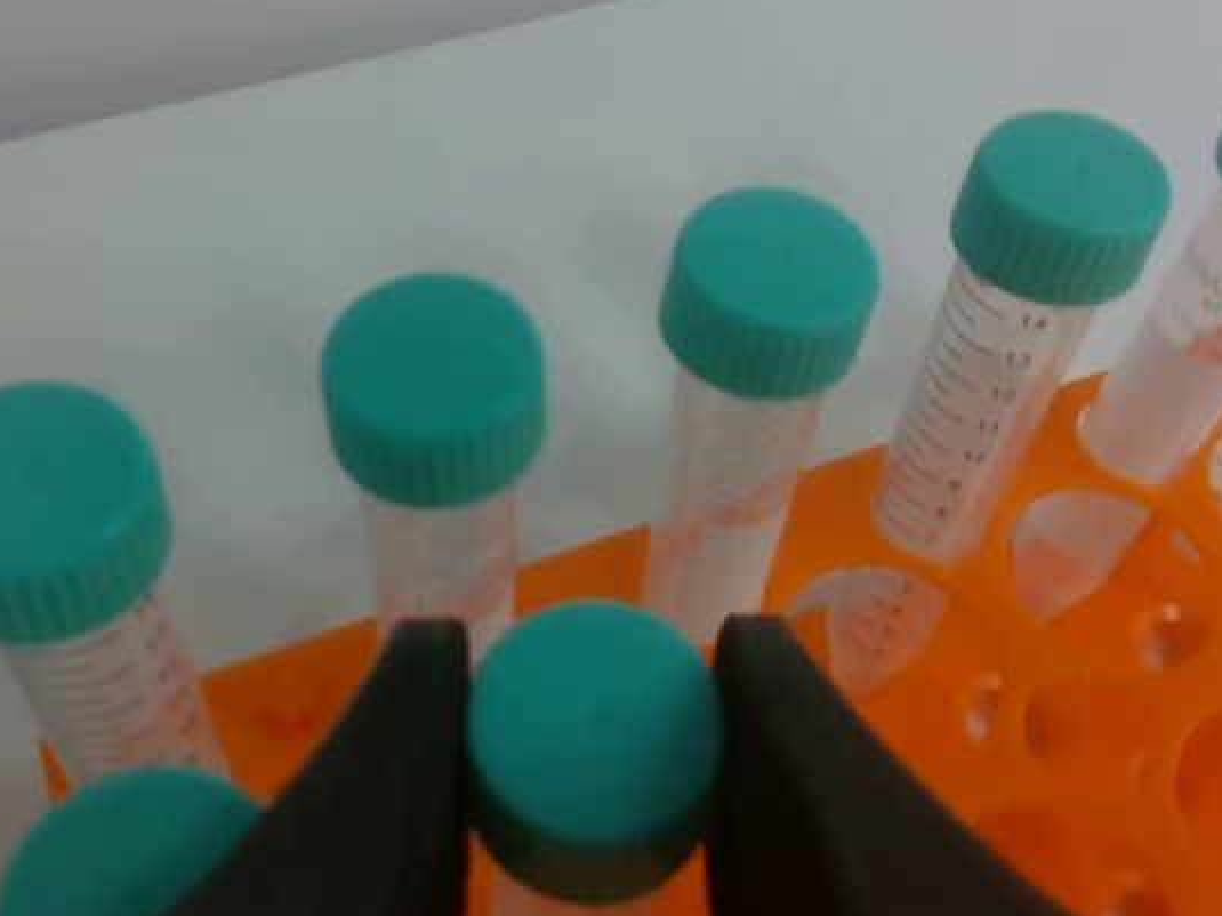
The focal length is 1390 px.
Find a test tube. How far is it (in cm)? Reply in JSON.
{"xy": [592, 748], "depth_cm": 10.1}
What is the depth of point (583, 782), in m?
0.099
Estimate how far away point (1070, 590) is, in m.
0.247
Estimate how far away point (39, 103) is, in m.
0.392
